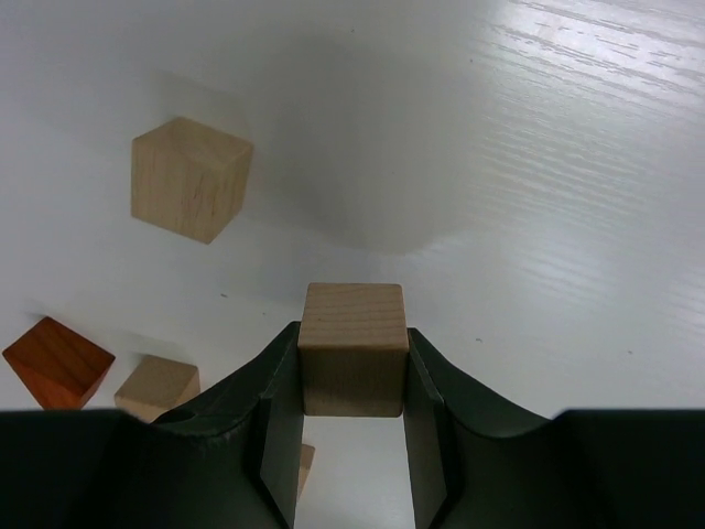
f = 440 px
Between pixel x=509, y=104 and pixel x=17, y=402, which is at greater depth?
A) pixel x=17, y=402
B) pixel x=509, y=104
A
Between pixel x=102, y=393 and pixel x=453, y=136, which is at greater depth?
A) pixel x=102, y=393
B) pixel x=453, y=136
A
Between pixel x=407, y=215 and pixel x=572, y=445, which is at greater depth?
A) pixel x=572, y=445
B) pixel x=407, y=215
B
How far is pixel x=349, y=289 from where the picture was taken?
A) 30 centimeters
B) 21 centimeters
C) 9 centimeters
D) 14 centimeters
D
